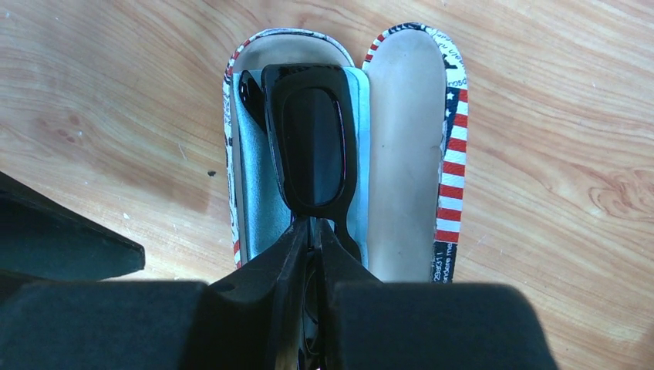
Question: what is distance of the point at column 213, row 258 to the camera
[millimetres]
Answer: 196mm

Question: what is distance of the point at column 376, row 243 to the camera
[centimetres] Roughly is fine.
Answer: 16cm

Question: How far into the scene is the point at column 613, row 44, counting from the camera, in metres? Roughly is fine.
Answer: 0.15m

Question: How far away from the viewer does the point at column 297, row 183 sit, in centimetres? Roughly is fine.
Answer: 14cm

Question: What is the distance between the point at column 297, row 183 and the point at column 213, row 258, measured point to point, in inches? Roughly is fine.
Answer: 3in

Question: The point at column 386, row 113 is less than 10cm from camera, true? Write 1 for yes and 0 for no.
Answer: 0

